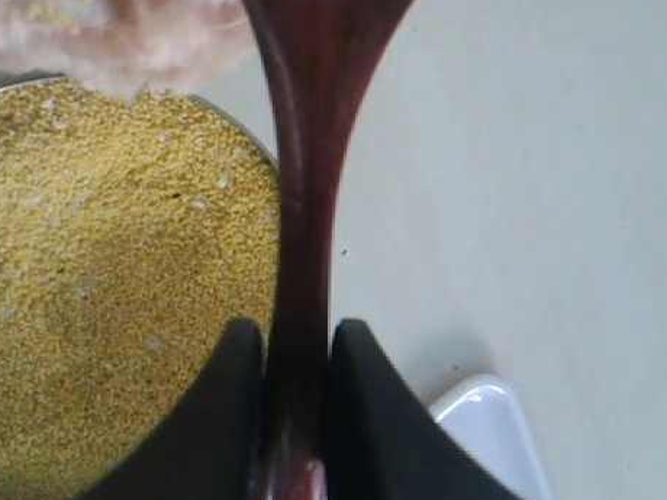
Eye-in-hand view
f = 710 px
Camera distance of pixel column 390, row 480?

Roughly 7.6 cm.

Could you check if pixel column 500, row 260 is closer to the camera than 100 cm? Write 1 for yes and 0 for no.

1

For pixel column 561, row 355 and pixel column 54, row 212, whose distance to the camera is larger?

Pixel column 561, row 355.

